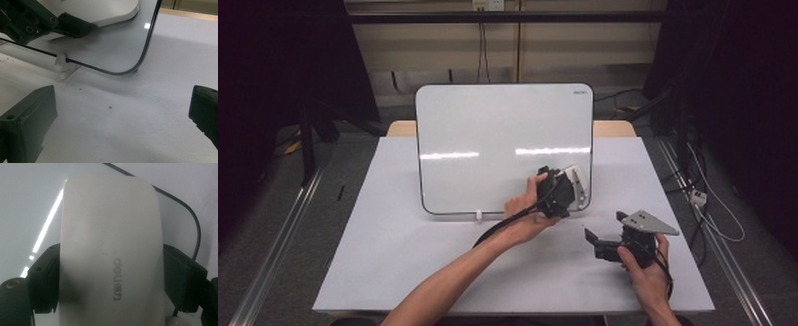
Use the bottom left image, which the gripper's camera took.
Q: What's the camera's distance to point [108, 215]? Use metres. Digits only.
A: 0.088
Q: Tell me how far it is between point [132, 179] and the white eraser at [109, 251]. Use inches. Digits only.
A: 2.0
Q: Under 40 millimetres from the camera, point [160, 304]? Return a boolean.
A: False
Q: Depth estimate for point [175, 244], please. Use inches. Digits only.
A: 6.6
